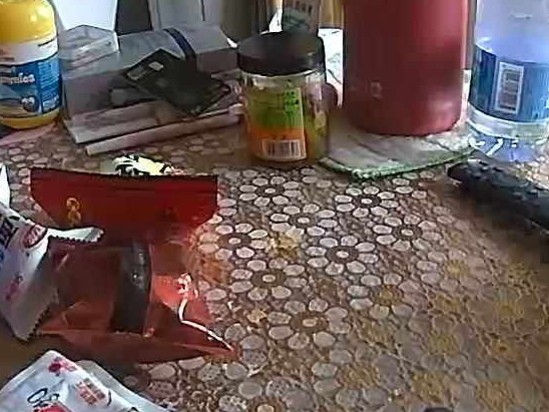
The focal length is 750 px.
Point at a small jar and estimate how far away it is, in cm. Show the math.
Position in the image: (285, 64)
Edges: (279, 31), (288, 164)
Size in the image = √((288 − 279)² + (164 − 31)²) = 133 px
Real size ≈ 9.3 cm
Distance = focal length × real size / size in the image = 750 × 9.3 / 133 = 52.4 cm
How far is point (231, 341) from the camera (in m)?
0.366
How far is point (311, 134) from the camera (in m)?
0.505
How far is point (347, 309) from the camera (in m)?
0.379
